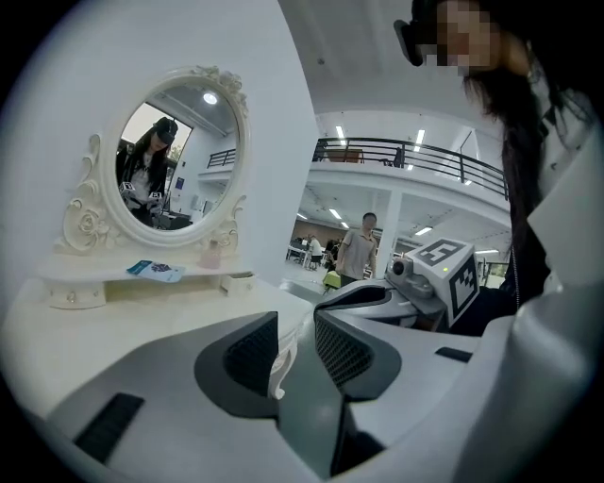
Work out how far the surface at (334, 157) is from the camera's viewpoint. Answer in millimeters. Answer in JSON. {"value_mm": 2994}
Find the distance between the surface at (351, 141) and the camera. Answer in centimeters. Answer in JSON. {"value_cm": 294.9}
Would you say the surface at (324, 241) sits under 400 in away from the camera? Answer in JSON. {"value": true}
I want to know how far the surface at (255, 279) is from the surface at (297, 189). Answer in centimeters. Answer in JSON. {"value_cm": 77.3}
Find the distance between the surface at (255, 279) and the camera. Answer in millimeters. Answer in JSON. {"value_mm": 580}
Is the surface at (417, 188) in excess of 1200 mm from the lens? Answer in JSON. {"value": true}
